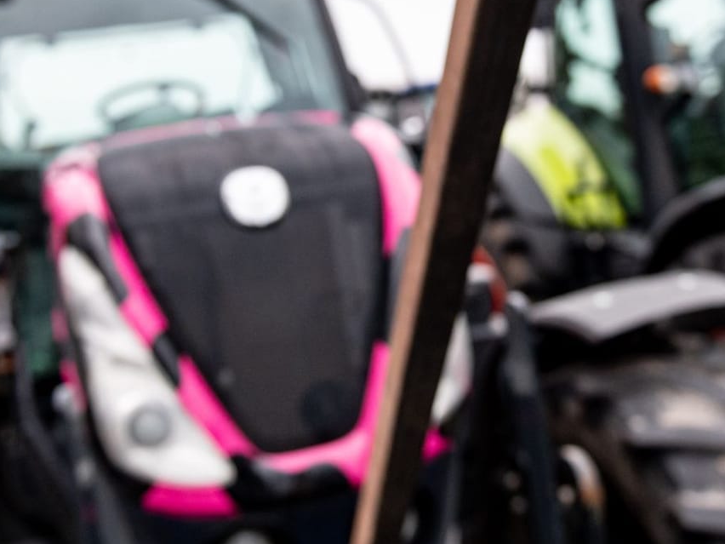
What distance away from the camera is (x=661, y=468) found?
2252 millimetres

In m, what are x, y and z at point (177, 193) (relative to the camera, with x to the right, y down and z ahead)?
(-0.36, -0.15, 1.98)

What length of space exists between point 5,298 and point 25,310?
0.42ft

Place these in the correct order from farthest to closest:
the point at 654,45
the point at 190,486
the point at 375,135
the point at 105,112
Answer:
the point at 654,45
the point at 105,112
the point at 375,135
the point at 190,486

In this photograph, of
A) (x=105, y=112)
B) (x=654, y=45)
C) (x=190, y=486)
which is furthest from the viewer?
(x=654, y=45)

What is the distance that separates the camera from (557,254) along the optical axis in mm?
4992

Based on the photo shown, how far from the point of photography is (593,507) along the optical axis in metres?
2.37

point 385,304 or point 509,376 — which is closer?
point 385,304

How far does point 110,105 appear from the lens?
112 inches

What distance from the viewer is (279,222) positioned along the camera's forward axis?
198 centimetres

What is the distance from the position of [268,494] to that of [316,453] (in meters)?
0.11

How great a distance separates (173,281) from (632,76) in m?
3.33

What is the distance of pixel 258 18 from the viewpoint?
2.91 meters

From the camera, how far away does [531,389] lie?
7.83 feet

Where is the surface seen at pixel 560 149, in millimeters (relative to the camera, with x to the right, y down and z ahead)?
(1042, -645, 5252)

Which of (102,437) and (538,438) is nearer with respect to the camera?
(102,437)

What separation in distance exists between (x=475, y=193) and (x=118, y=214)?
960mm

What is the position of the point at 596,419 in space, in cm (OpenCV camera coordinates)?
(58, 36, 252)

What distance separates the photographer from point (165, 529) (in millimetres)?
1868

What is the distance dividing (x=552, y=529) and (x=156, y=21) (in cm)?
174

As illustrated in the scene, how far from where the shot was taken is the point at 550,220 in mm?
5014

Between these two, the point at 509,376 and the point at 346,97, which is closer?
the point at 509,376

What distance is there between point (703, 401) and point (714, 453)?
0.17m
